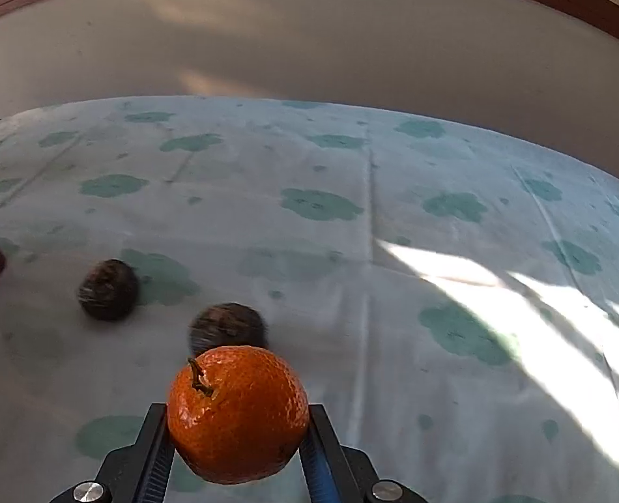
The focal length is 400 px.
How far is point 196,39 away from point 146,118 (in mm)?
302

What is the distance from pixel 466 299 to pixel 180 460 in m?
0.196

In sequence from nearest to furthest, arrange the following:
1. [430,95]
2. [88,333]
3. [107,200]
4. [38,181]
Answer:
[88,333] → [107,200] → [38,181] → [430,95]

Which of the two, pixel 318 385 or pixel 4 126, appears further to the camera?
pixel 4 126

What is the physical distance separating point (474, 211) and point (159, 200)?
26.9cm

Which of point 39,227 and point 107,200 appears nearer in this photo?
point 39,227

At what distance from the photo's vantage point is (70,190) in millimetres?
328

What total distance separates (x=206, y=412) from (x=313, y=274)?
0.168m

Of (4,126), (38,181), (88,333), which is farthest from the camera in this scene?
(4,126)

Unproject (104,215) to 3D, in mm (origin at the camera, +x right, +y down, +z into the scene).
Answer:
(-164, -34, 296)

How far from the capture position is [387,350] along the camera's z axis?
211mm

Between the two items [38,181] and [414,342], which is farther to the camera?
[38,181]

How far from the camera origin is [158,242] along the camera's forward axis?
27.1cm

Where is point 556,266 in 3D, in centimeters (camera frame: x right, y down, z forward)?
(20.7, 0.3, 29.0)

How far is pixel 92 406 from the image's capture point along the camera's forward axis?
0.167 meters

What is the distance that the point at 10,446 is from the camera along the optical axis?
140mm

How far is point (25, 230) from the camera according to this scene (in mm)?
279

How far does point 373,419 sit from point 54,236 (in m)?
0.268

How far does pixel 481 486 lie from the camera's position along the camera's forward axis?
15.2 centimetres

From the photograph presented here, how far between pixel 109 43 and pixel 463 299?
0.805 m

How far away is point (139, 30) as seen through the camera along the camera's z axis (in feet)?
2.165

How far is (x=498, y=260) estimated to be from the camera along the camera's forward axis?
0.284m

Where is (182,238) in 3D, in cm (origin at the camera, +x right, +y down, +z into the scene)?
(-8.9, -1.0, 27.5)
